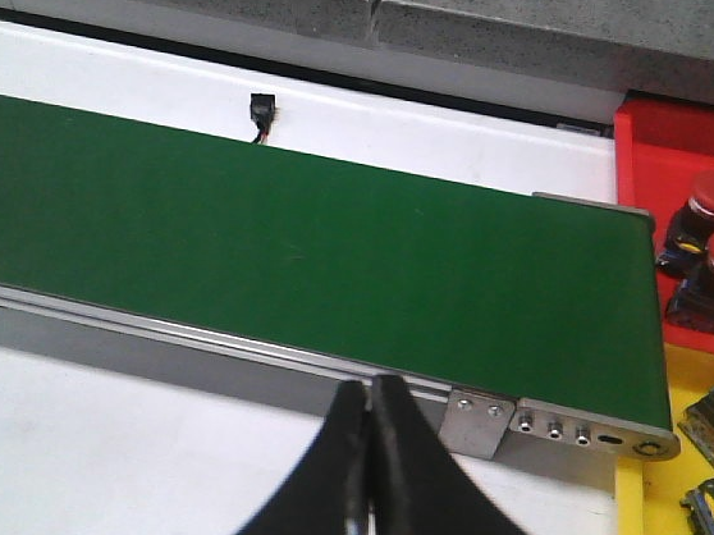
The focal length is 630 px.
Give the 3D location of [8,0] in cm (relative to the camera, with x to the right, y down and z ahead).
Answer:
(-33.9, -26.0, 62.0)

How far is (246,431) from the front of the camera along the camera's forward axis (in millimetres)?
375

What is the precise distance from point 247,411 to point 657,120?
1.354 ft

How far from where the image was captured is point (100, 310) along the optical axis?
34.2 cm

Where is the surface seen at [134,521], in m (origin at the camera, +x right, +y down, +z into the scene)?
(-0.117, 0.134, 0.341)

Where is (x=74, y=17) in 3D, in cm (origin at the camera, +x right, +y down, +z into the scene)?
(-27.2, -24.1, 61.3)

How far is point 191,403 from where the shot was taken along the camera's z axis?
384 mm

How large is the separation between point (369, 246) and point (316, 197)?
0.05 m

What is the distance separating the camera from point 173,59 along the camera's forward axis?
603 mm

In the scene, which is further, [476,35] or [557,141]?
[557,141]

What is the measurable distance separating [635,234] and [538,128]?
0.664ft

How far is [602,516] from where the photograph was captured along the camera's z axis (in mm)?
352

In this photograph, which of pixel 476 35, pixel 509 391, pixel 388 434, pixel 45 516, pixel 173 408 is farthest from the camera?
pixel 476 35

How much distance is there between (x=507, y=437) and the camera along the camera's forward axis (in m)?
0.37

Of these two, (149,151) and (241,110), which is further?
(241,110)

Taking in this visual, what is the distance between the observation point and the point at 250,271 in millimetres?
359

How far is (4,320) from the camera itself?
1.217ft

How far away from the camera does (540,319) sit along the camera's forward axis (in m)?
0.35

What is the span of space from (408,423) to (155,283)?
0.28m

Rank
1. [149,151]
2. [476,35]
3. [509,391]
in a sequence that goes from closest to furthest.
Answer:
[509,391], [149,151], [476,35]

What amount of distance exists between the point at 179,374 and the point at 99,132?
176 millimetres

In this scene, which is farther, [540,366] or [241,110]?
[241,110]

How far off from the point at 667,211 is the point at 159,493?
0.42 m
